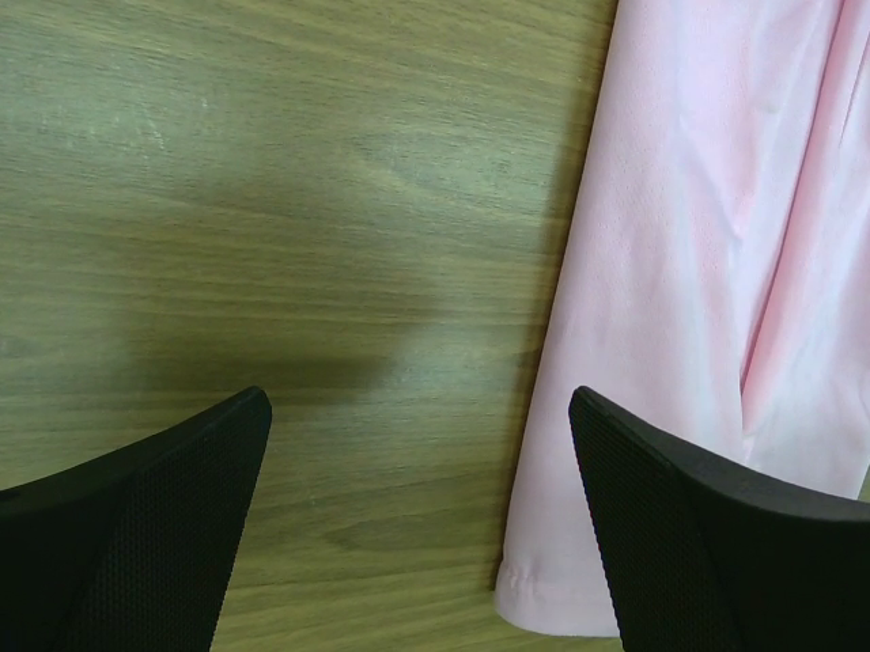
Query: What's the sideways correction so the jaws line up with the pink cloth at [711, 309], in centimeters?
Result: Right: 12.9 centimeters
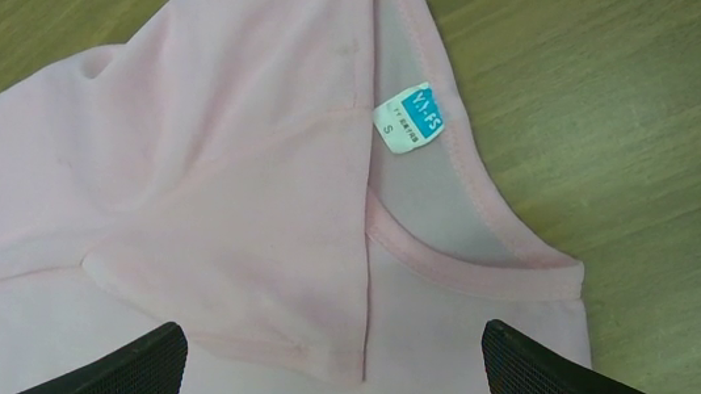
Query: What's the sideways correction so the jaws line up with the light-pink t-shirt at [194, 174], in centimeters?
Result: Left: 7.5 centimeters
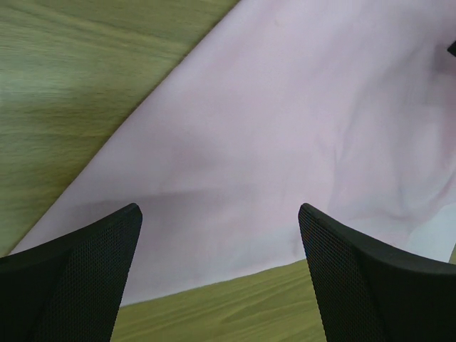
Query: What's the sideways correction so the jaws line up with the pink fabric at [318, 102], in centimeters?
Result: Right: 7.7 centimeters
